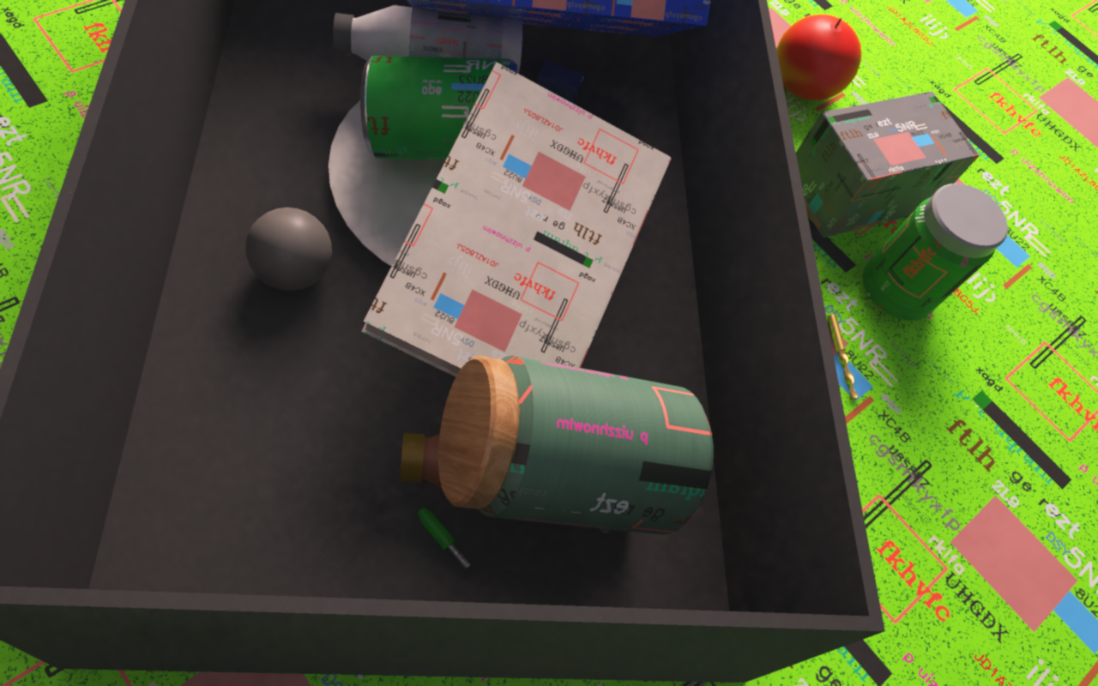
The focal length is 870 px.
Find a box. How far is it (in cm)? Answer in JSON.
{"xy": [879, 161], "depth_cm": 67.8}
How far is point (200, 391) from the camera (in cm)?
56.4
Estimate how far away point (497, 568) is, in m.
0.545
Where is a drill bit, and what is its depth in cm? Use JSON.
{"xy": [841, 353], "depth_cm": 67.1}
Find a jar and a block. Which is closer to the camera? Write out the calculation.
Jar: at (935, 251), depth ≈ 63.1 cm
Block: at (560, 81), depth ≈ 73.0 cm
Comparison: 63.1 < 73.0
Closer to the camera: jar
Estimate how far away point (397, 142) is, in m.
0.626
